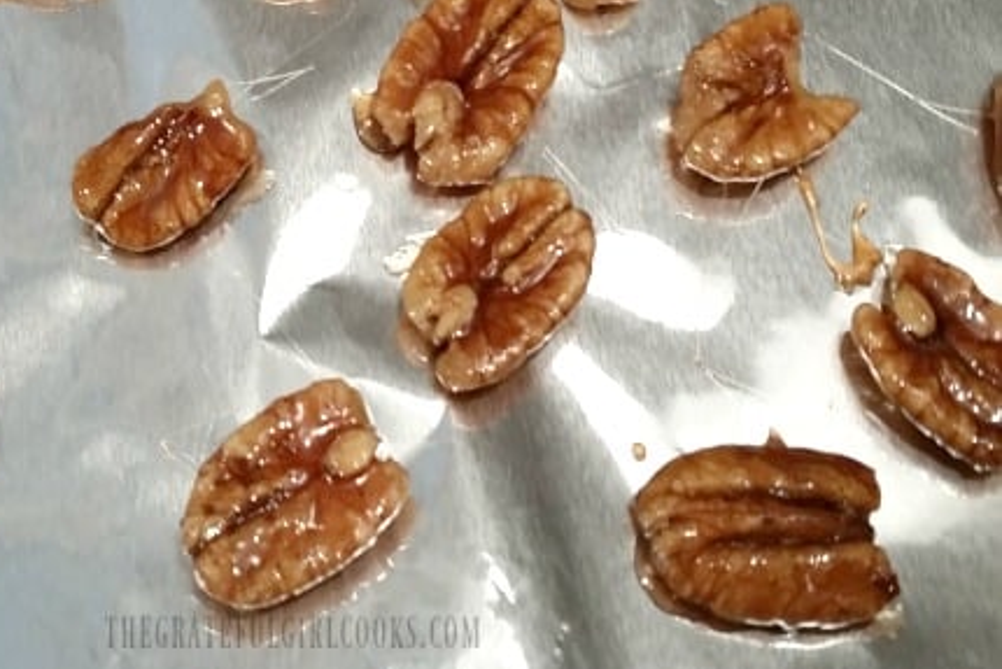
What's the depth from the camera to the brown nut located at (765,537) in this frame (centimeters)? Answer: It's about 30.0 cm away.
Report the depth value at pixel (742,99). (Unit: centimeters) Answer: Roughly 33.4 cm.
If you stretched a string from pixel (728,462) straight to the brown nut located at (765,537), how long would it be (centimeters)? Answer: The distance is about 1.0 cm.
